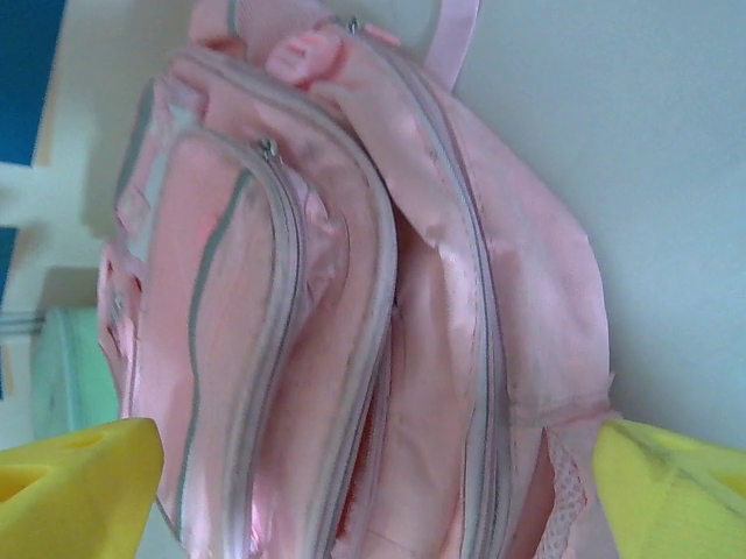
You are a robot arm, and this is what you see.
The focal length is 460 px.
To aim the arm at the pink strap seen at (457, 22), jog it 44 millimeters to the right and 86 millimeters up.
The pink strap seen at (457, 22) sits 249 millimeters from the camera.
